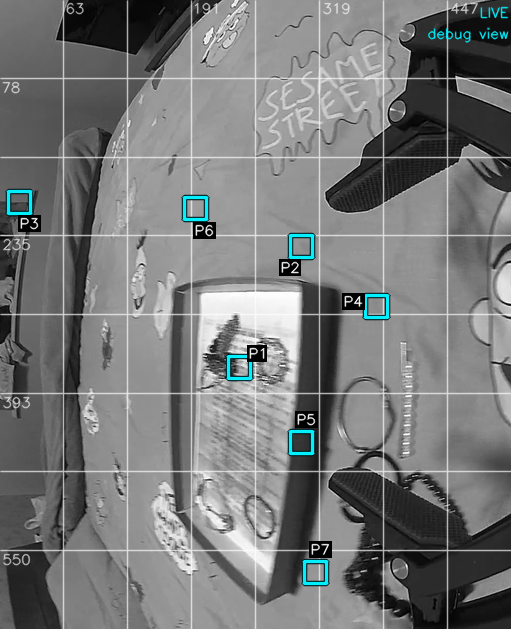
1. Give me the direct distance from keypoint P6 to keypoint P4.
29 cm
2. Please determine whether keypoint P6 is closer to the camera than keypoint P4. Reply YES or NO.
NO
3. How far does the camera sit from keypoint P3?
169 cm
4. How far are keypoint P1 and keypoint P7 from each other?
21 cm
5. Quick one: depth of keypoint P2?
25 cm
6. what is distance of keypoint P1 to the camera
31 cm
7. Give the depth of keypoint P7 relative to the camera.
21 cm
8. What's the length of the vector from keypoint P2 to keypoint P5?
15 cm
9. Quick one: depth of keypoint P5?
20 cm
